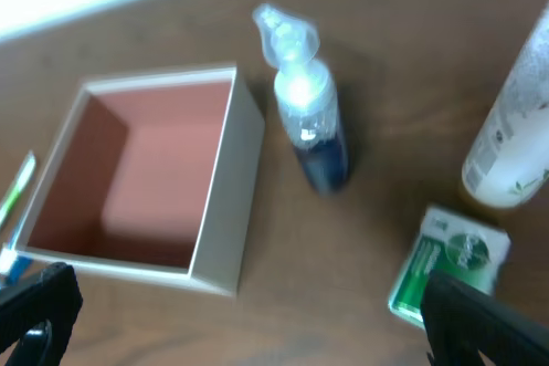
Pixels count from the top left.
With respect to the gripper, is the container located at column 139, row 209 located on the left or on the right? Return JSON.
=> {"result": "left"}
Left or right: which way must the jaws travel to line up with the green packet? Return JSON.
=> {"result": "right"}
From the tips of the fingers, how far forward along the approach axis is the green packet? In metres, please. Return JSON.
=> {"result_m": 0.141}
